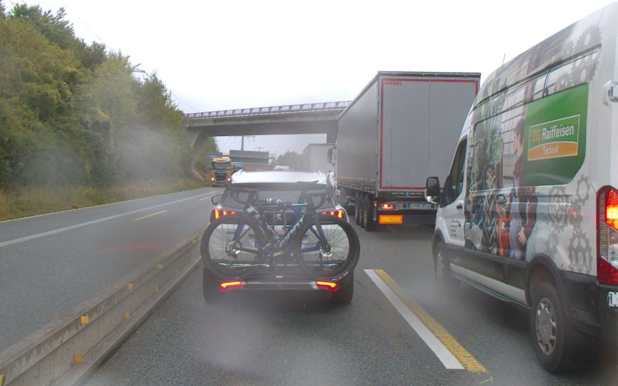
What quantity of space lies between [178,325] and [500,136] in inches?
152

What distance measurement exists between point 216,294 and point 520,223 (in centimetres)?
303

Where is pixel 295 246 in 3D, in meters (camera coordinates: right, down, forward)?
(-0.14, 0.52, 7.01)

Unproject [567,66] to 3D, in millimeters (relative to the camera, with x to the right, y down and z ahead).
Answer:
(2044, -951, 5380)

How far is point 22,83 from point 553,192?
38.7 meters

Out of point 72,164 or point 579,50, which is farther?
point 72,164

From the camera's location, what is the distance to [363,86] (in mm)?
16591

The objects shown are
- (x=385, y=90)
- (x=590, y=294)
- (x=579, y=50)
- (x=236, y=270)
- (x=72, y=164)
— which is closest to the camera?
(x=590, y=294)

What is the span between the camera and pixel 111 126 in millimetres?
43778

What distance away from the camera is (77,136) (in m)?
40.3

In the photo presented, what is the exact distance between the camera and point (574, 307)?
5.09 m

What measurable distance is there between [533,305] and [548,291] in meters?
0.37

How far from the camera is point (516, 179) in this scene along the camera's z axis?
6365mm

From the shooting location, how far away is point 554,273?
581cm

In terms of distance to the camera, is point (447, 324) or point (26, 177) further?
point (26, 177)

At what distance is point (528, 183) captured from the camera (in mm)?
6083

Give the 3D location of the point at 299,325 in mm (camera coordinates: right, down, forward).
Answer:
(-98, 1268, 6901)

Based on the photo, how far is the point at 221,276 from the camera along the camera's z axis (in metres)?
6.94

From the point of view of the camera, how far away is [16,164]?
33.4m

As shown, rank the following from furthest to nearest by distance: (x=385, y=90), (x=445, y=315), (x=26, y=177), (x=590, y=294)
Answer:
1. (x=26, y=177)
2. (x=385, y=90)
3. (x=445, y=315)
4. (x=590, y=294)

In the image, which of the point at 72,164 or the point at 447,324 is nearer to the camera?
the point at 447,324

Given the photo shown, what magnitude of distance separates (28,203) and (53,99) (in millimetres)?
13857

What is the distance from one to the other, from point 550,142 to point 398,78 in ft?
36.9
